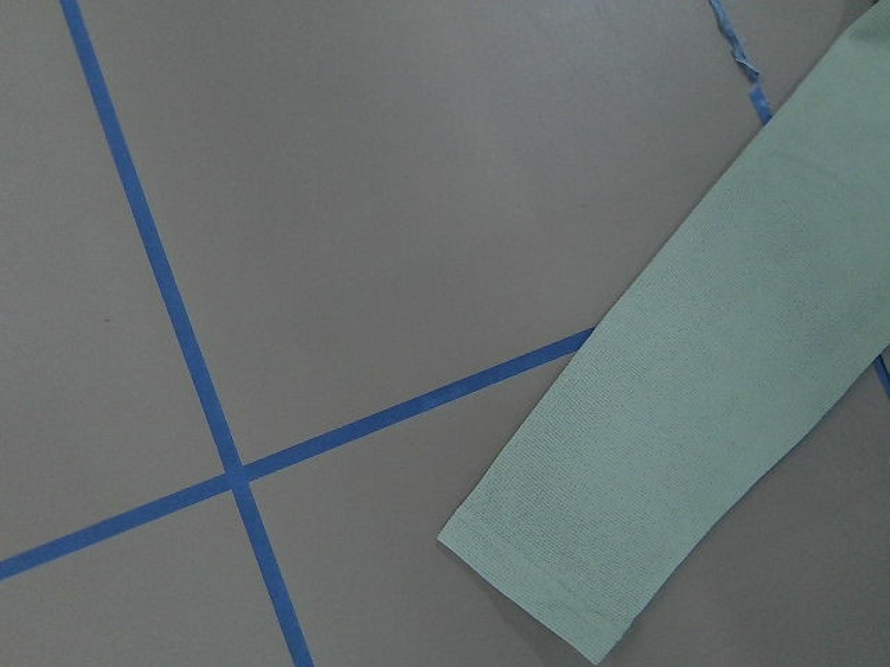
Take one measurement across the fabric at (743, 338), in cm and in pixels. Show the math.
Actual size ≈ 14.3 cm
Edge pixels: (652, 261), (827, 409)
Size in pixels = √((827 - 652)² + (409 - 261)²) = 229 px
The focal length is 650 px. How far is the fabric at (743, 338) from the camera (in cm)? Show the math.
Distance from the camera = focal length · actual size / size in pixels = 650 · 14.3 / 229 = 40.6 cm
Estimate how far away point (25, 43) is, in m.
0.39
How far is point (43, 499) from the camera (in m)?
0.36
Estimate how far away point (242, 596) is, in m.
0.36
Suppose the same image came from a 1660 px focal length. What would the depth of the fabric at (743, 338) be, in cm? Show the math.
Distance from the camera = focal length · actual size / size in pixels = 1660 · 14.3 / 229 = 103.7 cm
